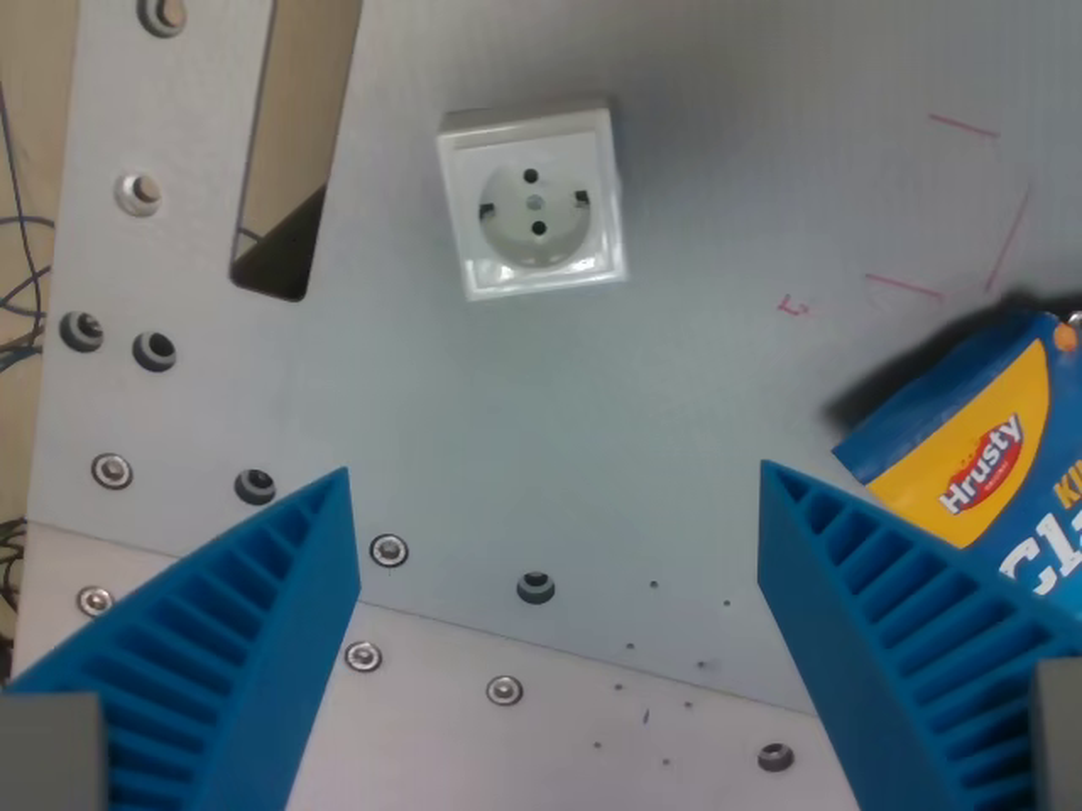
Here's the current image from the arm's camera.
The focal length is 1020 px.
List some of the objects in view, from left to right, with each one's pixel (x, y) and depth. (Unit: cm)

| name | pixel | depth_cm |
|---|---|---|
| white power socket | [533, 198] | 37.3 |
| blue snack bag | [981, 451] | 41.5 |

